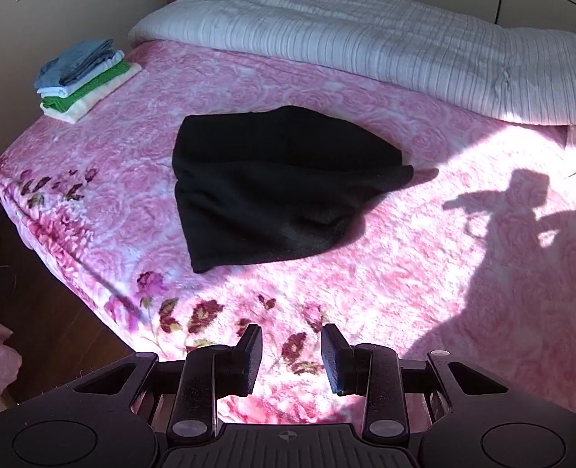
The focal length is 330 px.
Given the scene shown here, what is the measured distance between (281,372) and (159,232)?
331 millimetres

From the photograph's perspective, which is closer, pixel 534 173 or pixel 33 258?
pixel 534 173

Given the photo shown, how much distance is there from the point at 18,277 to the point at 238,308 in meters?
1.32

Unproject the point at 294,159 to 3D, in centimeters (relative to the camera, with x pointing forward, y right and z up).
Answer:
(64.2, 1.3, 14.4)

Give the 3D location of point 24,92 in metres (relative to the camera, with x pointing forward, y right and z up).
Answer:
(1.343, -1.482, 0.835)

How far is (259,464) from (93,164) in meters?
0.85

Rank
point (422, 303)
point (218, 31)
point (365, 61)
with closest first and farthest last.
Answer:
point (422, 303), point (365, 61), point (218, 31)

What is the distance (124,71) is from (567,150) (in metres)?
1.33

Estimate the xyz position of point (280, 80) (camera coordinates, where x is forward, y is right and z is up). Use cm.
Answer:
(84.3, -2.1, 41.3)

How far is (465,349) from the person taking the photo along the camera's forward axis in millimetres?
423

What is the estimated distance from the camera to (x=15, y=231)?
130.0 centimetres

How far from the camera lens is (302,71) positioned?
85.6 cm

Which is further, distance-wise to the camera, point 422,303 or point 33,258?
point 33,258

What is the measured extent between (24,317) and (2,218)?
0.73 meters

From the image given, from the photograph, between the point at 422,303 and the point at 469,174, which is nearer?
the point at 422,303

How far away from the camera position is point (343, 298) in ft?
1.58

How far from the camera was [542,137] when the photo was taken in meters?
0.66

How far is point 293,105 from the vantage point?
2.549 ft

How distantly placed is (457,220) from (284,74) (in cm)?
60.3

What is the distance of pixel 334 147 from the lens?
25.30 inches

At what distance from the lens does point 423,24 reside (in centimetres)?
82.3

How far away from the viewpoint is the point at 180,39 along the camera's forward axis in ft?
3.44

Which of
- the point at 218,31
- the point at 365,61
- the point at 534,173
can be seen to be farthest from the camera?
the point at 218,31
